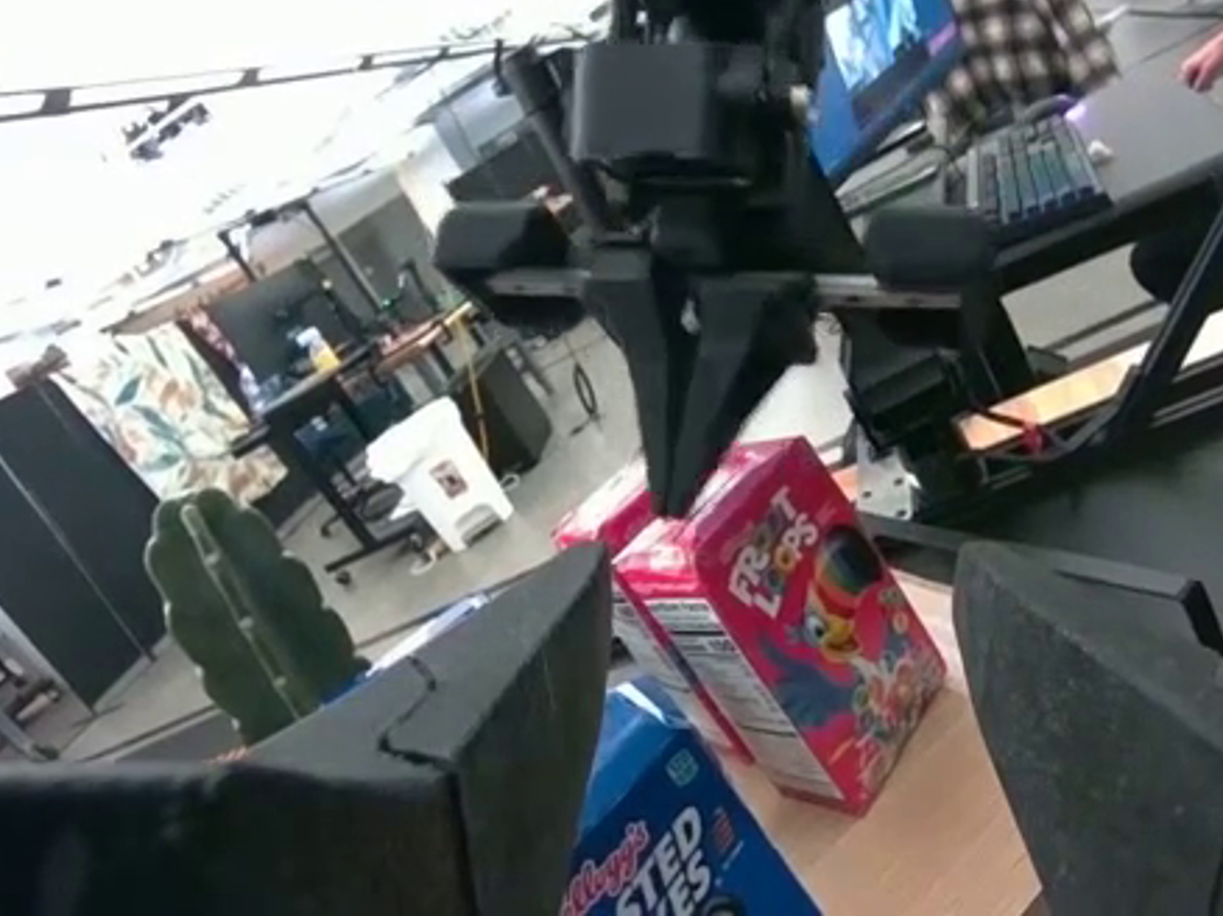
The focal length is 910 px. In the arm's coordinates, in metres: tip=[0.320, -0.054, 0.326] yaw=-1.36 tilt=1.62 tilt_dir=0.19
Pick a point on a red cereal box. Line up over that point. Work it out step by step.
Red cereal box: at (612, 515)
Spot straight below the gripper: below the picture
Offset right in the picture ≈ -0.081 m
Offset up in the picture ≈ 0.224 m
Picture right, in the arm's axes = (cos(yaw), sin(yaw)) = (cos(-1.36), sin(-1.36)) = (0.209, -0.978)
Picture up, in the arm's axes = (-sin(yaw), cos(yaw)) = (0.978, 0.209)
Move = offset right × picture right + offset up × picture up = -0.081 × (0.209, -0.978) + 0.224 × (0.978, 0.209) = (0.202, 0.126) m
Target = tip + move = (0.320, -0.054) + (0.202, 0.126) = (0.522, 0.072) m
Distance to move = √(0.202² + 0.126²) = 0.238 m
Lined up to begin with (within 0.02 m)? 0.238 ≥ 0.02, so no
